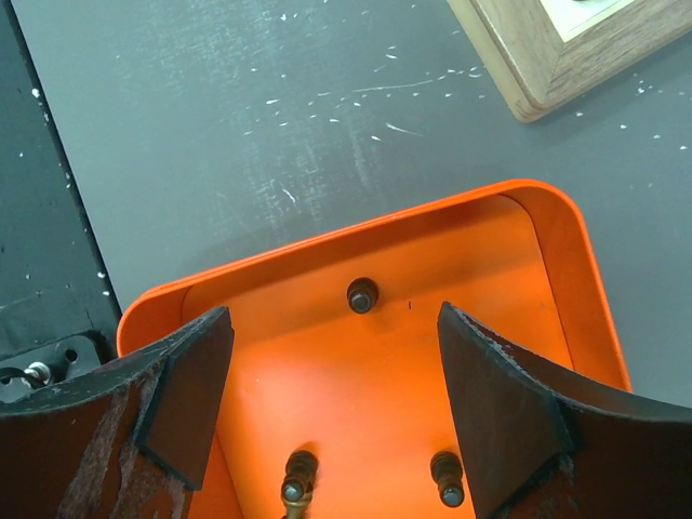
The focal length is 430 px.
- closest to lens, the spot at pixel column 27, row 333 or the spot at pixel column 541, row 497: the spot at pixel column 541, row 497
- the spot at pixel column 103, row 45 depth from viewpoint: 218 mm
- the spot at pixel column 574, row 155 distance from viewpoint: 200 mm
